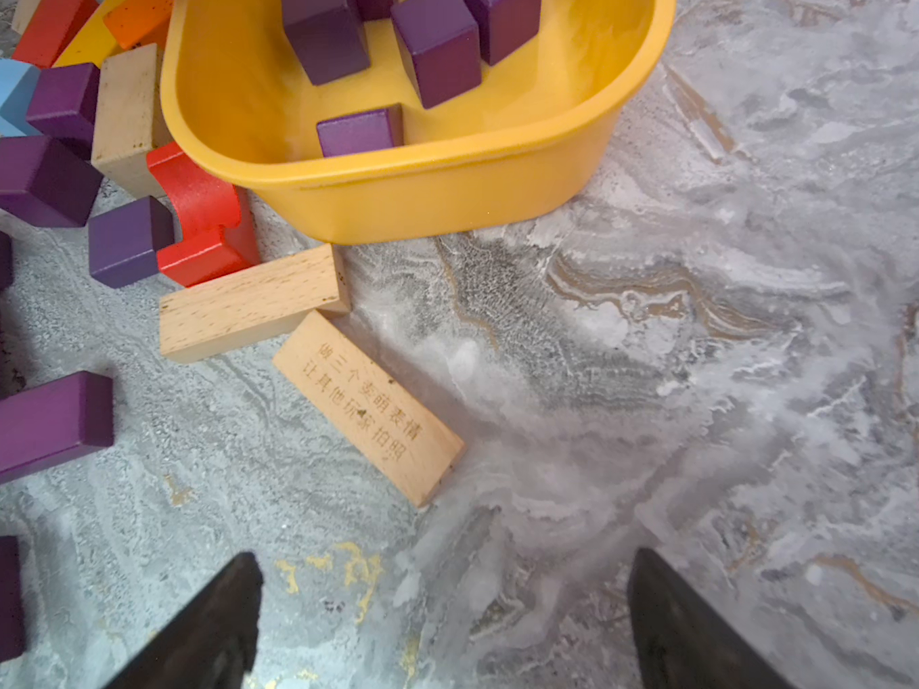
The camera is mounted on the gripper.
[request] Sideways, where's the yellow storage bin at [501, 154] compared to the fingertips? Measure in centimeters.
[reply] Roughly 1.7 cm right for the yellow storage bin at [501, 154].
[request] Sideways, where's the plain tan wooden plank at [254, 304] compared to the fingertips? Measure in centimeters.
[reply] Roughly 7.3 cm left for the plain tan wooden plank at [254, 304].
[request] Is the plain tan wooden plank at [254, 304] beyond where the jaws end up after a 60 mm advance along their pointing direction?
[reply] yes
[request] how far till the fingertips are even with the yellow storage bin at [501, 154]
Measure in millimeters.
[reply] Close to 68 mm.
